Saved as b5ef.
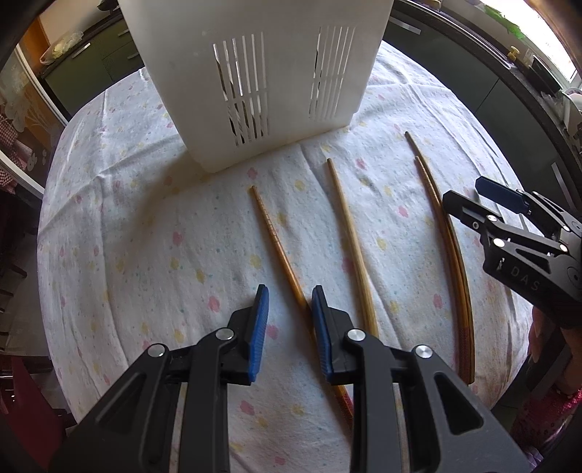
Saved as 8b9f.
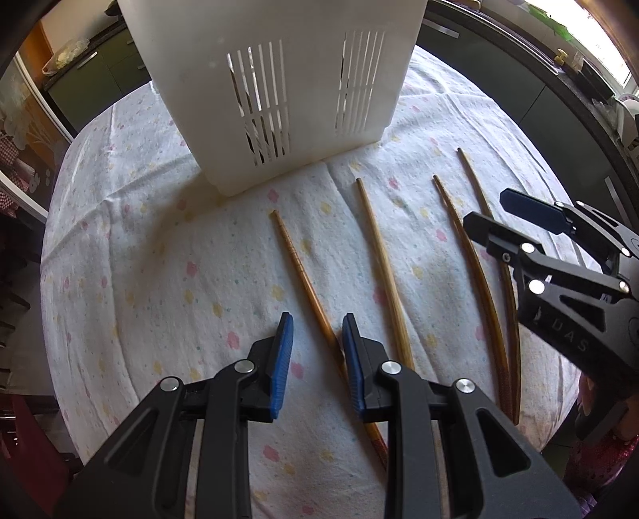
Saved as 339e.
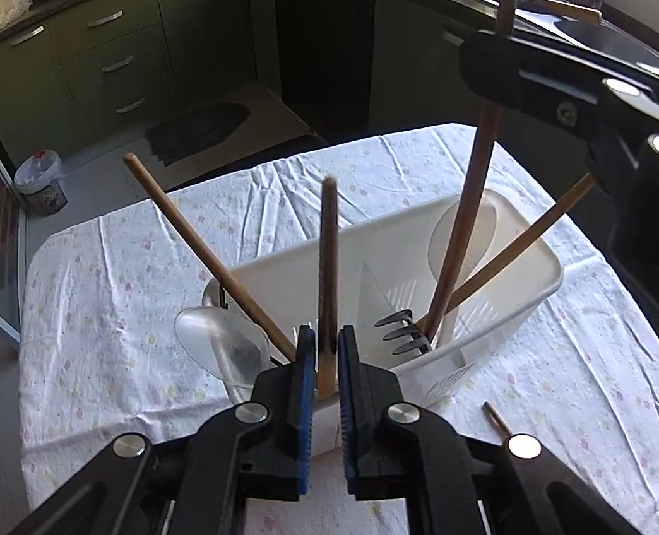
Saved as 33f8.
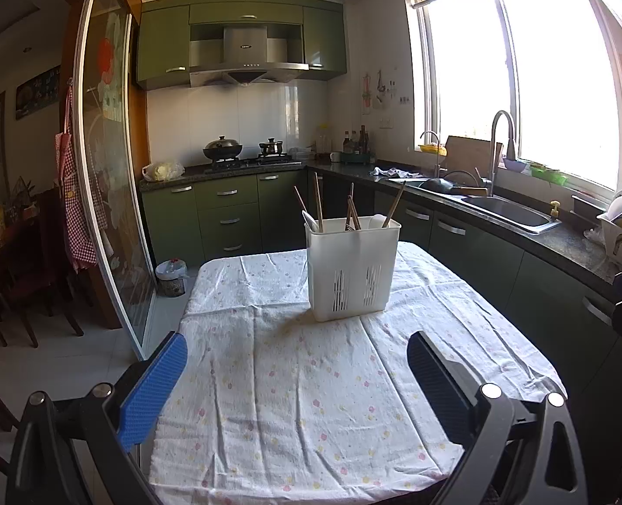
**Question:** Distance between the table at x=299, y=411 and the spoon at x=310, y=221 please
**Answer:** 25.8 cm

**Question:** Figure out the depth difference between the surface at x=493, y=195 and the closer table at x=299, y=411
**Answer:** 78.0 cm

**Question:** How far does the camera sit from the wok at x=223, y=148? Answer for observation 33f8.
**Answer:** 188.3 cm

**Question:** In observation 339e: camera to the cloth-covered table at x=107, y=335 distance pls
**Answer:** 29.9 cm

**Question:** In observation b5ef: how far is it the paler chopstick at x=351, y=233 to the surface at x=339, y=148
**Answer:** 7.2 cm

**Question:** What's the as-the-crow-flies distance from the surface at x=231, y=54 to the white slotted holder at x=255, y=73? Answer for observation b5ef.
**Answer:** 1.9 cm

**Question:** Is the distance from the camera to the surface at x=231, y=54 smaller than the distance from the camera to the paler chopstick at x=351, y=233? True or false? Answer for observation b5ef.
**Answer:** True

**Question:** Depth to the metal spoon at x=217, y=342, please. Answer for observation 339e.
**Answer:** 12.1 cm

